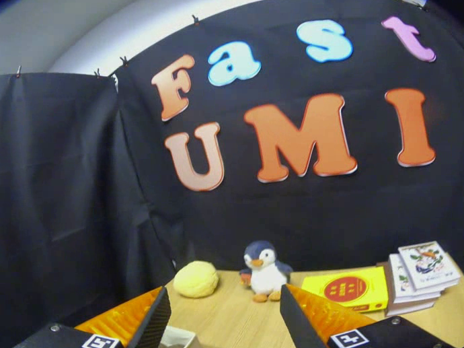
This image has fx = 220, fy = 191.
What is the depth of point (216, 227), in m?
1.04
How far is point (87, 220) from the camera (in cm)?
91.9
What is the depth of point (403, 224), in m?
0.58
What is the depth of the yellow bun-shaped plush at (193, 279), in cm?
78.2
